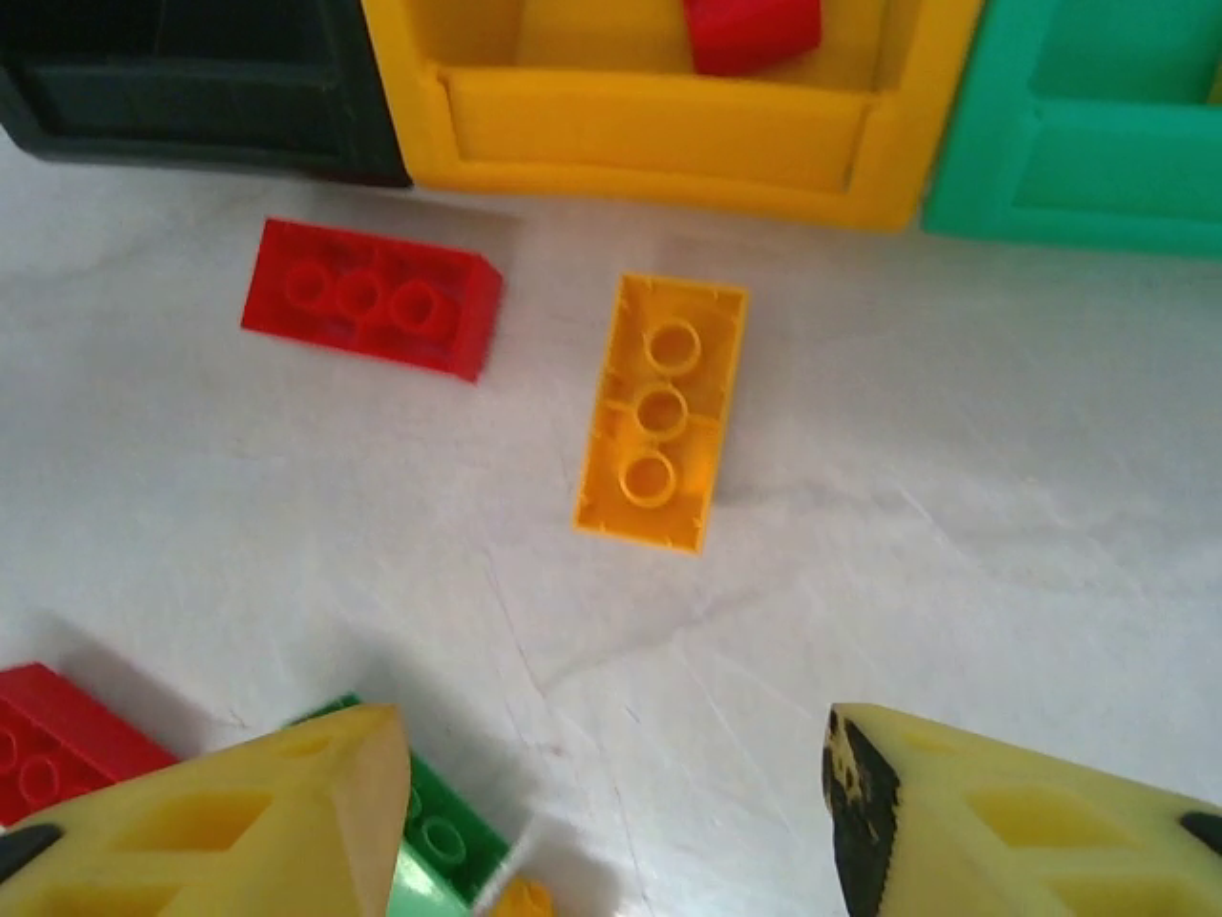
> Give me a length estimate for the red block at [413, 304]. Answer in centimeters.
6.6
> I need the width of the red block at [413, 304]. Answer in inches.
1.2
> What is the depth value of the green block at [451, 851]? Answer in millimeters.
195
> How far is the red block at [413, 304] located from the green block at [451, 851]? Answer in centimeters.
14.3
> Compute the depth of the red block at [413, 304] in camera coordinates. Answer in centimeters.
19.7
